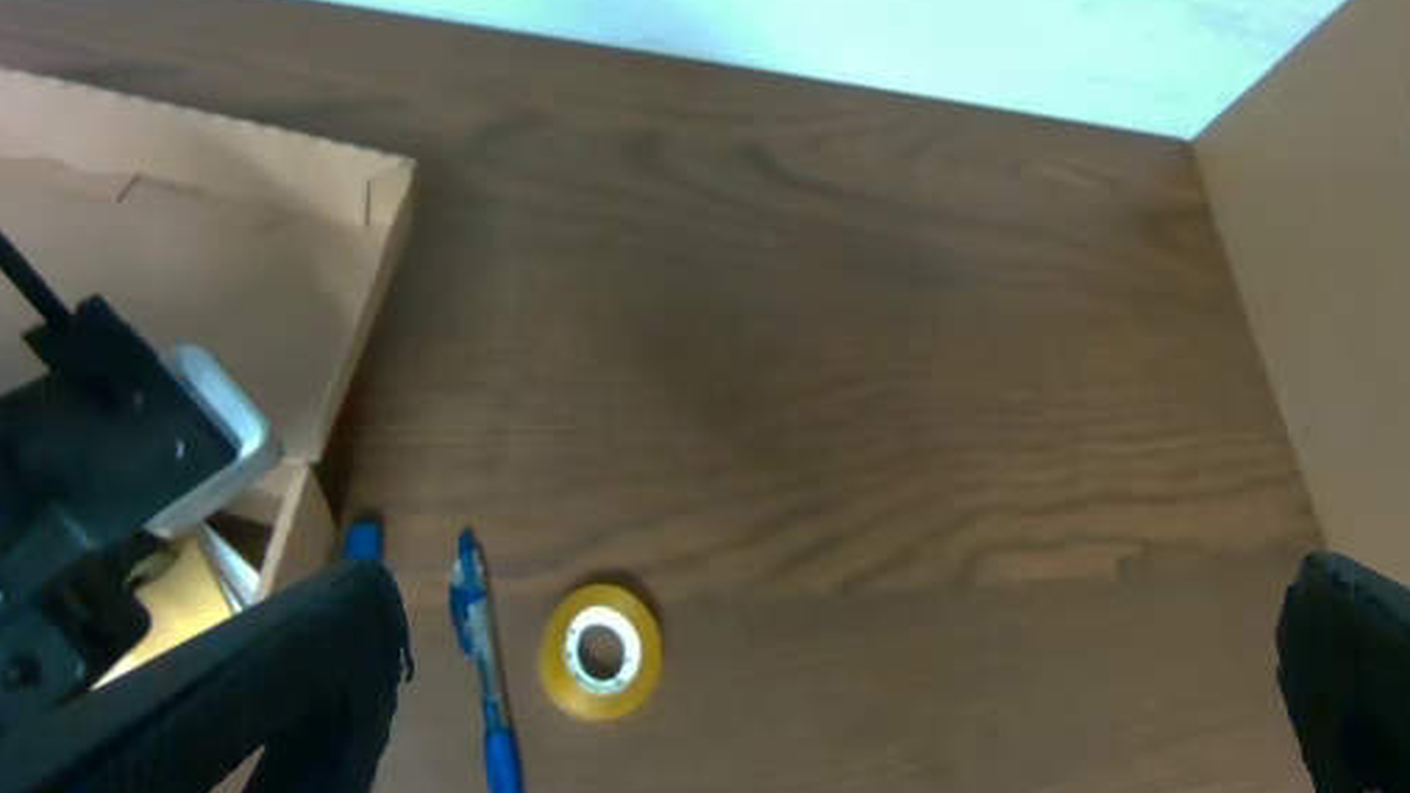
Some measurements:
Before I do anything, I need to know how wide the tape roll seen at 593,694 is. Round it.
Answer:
5cm
